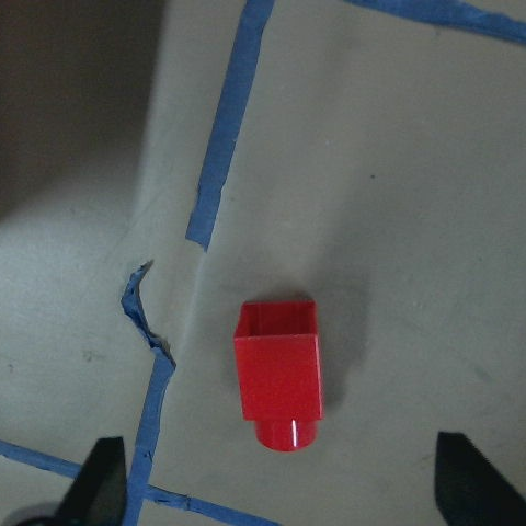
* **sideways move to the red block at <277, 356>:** 0.1 inches right.
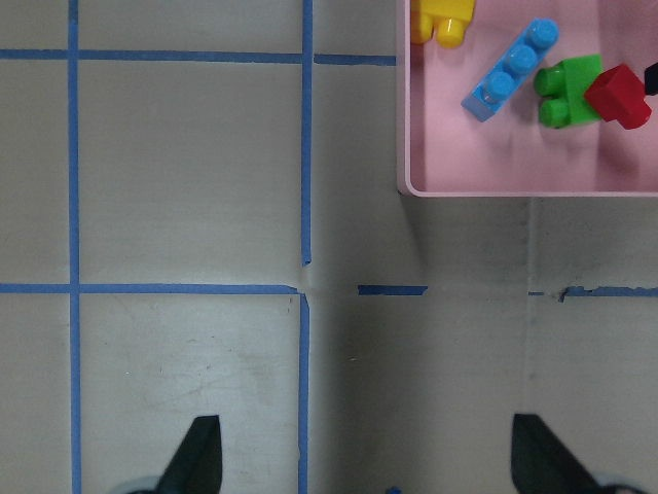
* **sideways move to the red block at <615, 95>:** 9.7 inches right.
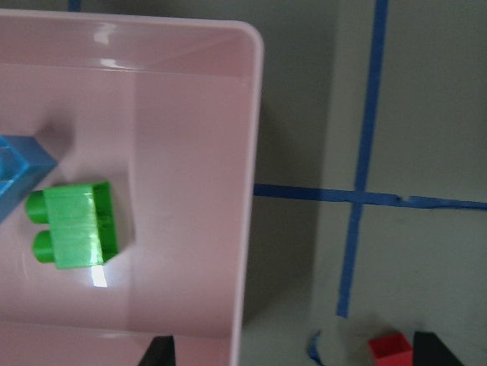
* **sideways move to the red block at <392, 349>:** 3.7 inches right.
